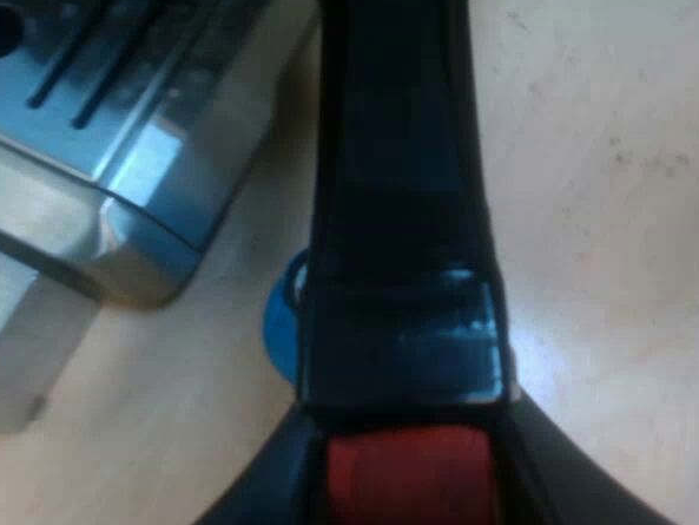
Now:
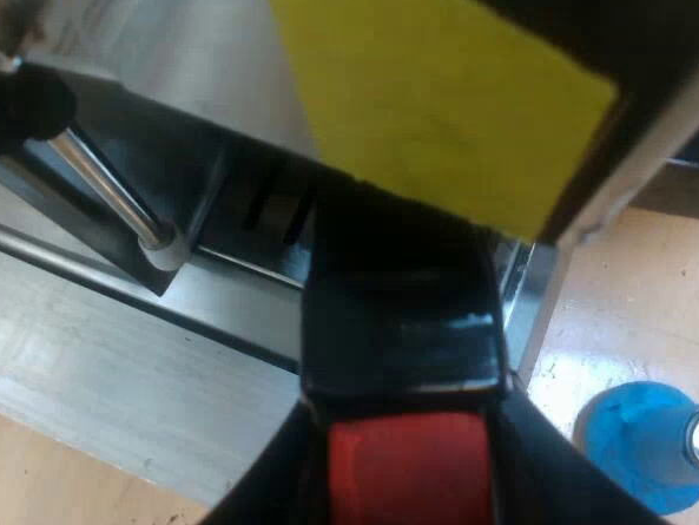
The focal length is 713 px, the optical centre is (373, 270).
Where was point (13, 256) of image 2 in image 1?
out of view
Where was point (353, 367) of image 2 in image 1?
moved
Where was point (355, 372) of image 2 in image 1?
moved
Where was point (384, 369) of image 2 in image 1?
moved
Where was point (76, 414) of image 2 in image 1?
out of view
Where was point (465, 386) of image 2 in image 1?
moved
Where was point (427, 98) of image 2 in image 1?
out of view
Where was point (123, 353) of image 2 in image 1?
out of view
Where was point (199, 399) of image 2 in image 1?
out of view
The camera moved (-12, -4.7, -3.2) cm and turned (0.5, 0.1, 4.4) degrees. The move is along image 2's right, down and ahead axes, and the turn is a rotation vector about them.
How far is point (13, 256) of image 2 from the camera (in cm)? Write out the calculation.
In image 1: out of view, so can't triangulate
Estimated depth ≈ 25.9 cm
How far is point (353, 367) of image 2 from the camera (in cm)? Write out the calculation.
In image 1: it moved, so can't triangulate
Estimated depth ≈ 8.8 cm
